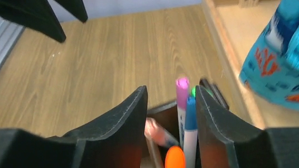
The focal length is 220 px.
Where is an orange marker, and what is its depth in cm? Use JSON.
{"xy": [175, 164], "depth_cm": 16.4}
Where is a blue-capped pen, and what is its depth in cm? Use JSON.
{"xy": [190, 114], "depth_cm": 19.0}
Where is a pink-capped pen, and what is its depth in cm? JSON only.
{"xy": [183, 86], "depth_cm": 19.7}
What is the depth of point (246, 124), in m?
0.084
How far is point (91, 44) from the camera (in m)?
0.517
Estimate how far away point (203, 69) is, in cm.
43.6
